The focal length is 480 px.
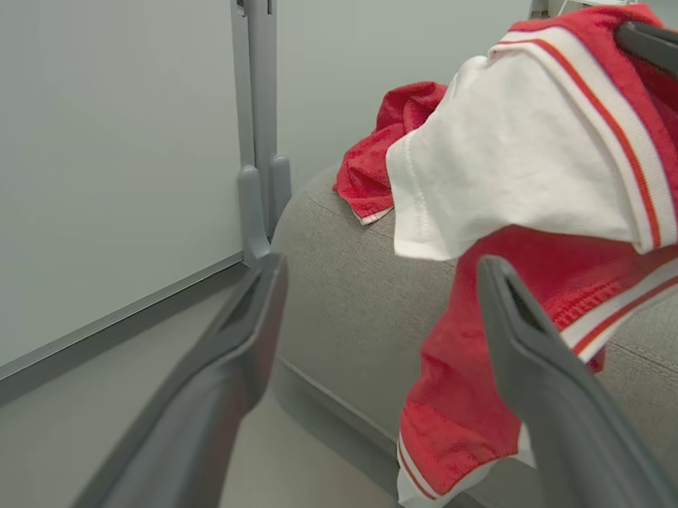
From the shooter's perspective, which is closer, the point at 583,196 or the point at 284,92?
the point at 583,196

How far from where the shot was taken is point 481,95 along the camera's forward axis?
0.200 metres

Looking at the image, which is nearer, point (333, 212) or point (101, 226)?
point (333, 212)

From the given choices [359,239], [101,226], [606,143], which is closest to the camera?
[606,143]

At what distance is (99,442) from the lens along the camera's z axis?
1.987 feet

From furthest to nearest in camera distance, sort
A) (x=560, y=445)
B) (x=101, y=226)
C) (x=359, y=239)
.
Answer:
(x=101, y=226)
(x=359, y=239)
(x=560, y=445)

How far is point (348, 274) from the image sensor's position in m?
0.468

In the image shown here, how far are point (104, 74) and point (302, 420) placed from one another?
19.81 inches

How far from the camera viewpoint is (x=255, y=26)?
27.20 inches

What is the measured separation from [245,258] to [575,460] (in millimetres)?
809

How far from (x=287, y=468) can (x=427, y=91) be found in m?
0.475

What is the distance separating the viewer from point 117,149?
1.992 feet

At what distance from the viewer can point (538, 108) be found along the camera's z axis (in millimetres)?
182

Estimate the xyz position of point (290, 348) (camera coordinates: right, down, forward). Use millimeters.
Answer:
(-57, 113, 569)

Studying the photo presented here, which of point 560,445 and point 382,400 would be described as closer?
point 560,445

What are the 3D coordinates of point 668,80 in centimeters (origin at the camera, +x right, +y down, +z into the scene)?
(12.7, -6.7, 17.0)

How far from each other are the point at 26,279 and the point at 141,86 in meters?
0.276

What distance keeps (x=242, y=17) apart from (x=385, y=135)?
1.081 ft

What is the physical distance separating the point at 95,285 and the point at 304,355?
322 mm

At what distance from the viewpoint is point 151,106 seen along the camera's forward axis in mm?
619

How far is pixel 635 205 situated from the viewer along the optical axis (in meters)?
0.166

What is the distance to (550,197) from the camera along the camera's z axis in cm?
17.5

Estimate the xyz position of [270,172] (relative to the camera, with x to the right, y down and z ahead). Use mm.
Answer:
(-117, -142, 817)
